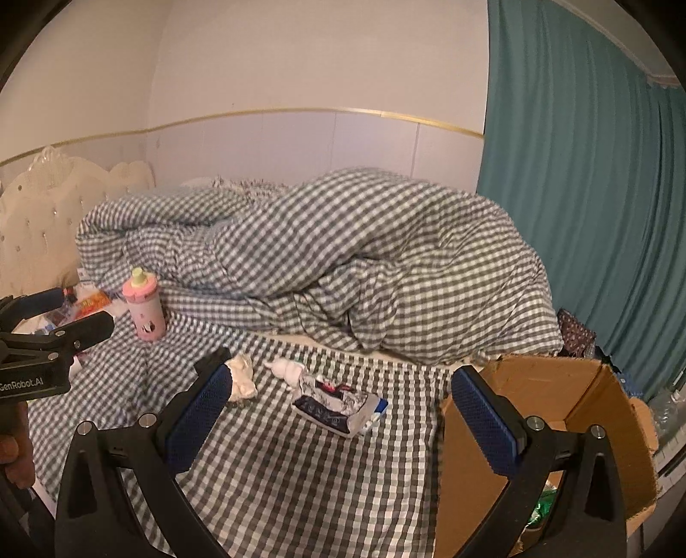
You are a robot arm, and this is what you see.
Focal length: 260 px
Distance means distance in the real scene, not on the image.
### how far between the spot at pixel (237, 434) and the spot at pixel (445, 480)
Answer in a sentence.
The 3D distance between the spot at pixel (237, 434) and the spot at pixel (445, 480) comes to 29.5 centimeters.

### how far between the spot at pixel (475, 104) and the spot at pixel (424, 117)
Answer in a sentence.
The 3D distance between the spot at pixel (475, 104) and the spot at pixel (424, 117) comes to 28.4 centimeters.

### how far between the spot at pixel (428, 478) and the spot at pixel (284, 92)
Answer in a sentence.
The 3D distance between the spot at pixel (428, 478) and the spot at pixel (284, 92) comes to 153.5 centimeters.

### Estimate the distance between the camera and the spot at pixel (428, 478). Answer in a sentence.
The z-distance from the camera to the spot at pixel (428, 478) is 28.2 centimeters.

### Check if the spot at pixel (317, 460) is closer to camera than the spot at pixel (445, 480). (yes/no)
no

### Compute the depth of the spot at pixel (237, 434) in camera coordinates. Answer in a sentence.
As far as I can tell, the spot at pixel (237, 434) is 33.0 centimeters from the camera.

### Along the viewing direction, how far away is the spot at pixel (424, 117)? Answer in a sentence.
The camera sees the spot at pixel (424, 117) at a depth of 102.3 centimeters.

